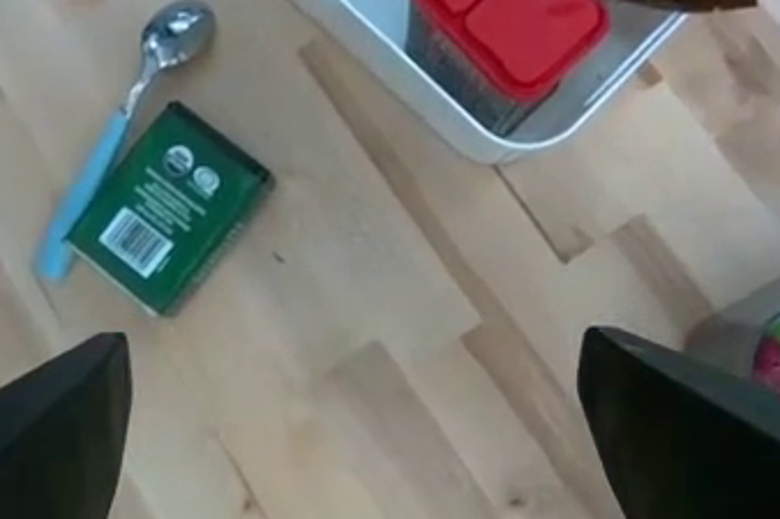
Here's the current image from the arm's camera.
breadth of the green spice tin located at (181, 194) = 79 mm
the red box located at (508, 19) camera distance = 264 mm
